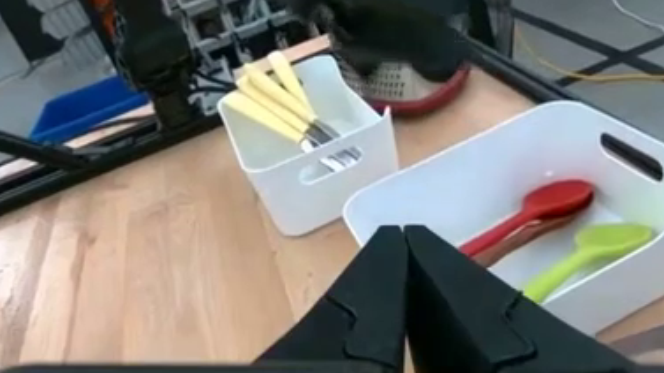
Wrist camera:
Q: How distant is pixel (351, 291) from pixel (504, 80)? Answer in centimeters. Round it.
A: roughly 62cm
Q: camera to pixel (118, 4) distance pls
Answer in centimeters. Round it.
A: roughly 64cm
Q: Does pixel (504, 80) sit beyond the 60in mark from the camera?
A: no
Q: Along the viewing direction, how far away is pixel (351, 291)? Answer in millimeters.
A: roughly 77mm
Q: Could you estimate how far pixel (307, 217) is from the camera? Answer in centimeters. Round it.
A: roughly 51cm
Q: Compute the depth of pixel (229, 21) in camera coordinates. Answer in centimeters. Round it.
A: roughly 245cm
